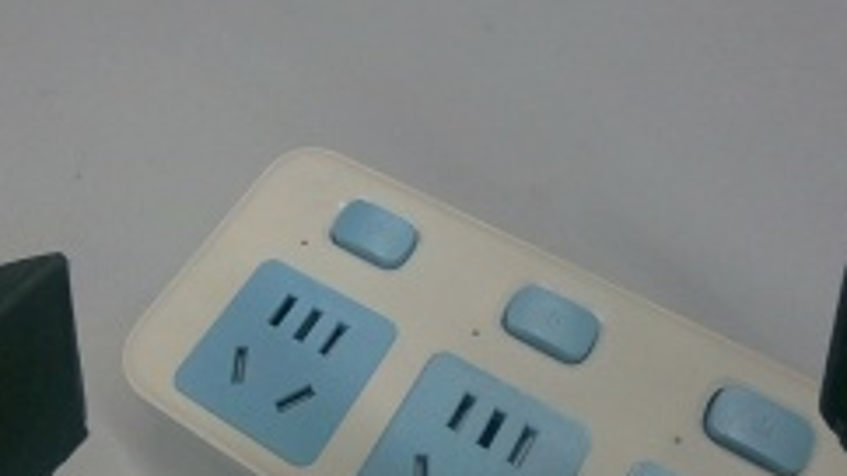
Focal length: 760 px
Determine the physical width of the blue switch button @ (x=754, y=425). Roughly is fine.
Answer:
11 millimeters
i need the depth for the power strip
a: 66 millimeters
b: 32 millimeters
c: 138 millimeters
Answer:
c
